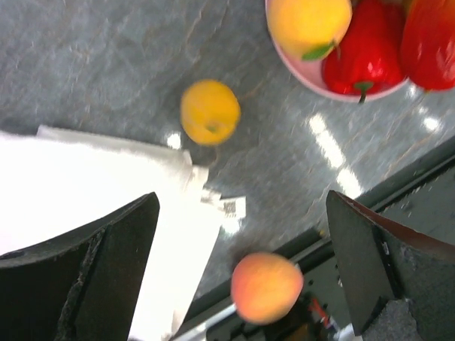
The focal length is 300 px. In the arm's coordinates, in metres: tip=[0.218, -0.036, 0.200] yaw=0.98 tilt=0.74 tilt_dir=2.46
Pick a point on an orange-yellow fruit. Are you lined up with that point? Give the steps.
Orange-yellow fruit: pixel (266, 284)
Where the gripper would land if lowered vertically: (230, 153)
Error right in the image: about 0.033 m
Error up in the image: about -0.130 m
Image right, in the arm's axes = (cos(yaw), sin(yaw)) = (cos(0.98), sin(0.98)) = (0.557, 0.830)
Image up, in the arm's axes = (-sin(yaw), cos(yaw)) = (-0.830, 0.557)
Move = error right * image right + error up * image up = 0.033 * (0.557, 0.830) + (-0.130) * (-0.830, 0.557) = (0.126, -0.045) m
New position = tip + move = (0.218, -0.036) + (0.126, -0.045) = (0.344, -0.081) m
Length of the move = sqrt(0.126^2 + (-0.045)^2) = 0.134 m
Lined up (within 0.02 m)? 0.134 >= 0.02, so no
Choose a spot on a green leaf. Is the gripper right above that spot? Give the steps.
Green leaf: pixel (318, 53)
Where the gripper would land if lowered vertically: (230, 153)
Error right in the image: about 0.079 m
Error up in the image: about 0.099 m
Image right, in the arm's axes = (cos(yaw), sin(yaw)) = (cos(0.98), sin(0.98)) = (0.557, 0.830)
Image up, in the arm's axes = (-sin(yaw), cos(yaw)) = (-0.830, 0.557)
Move = error right * image right + error up * image up = 0.079 * (0.557, 0.830) + 0.099 * (-0.830, 0.557) = (-0.038, 0.121) m
New position = tip + move = (0.218, -0.036) + (-0.038, 0.121) = (0.180, 0.085) m
Length of the move = sqrt((-0.038)^2 + 0.121^2) = 0.127 m
Lined up (within 0.02 m)? 0.127 >= 0.02, so no
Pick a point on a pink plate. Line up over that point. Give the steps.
Pink plate: pixel (306, 71)
Where the gripper would land if lowered vertically: (230, 153)
Error right in the image: about 0.082 m
Error up in the image: about 0.090 m
Image right, in the arm's axes = (cos(yaw), sin(yaw)) = (cos(0.98), sin(0.98)) = (0.557, 0.830)
Image up, in the arm's axes = (-sin(yaw), cos(yaw)) = (-0.830, 0.557)
Move = error right * image right + error up * image up = 0.082 * (0.557, 0.830) + 0.090 * (-0.830, 0.557) = (-0.029, 0.118) m
New position = tip + move = (0.218, -0.036) + (-0.029, 0.118) = (0.189, 0.082) m
Length of the move = sqrt((-0.029)^2 + 0.118^2) = 0.122 m
Lined up before moving (within 0.02 m)? 0.122 >= 0.02, so no
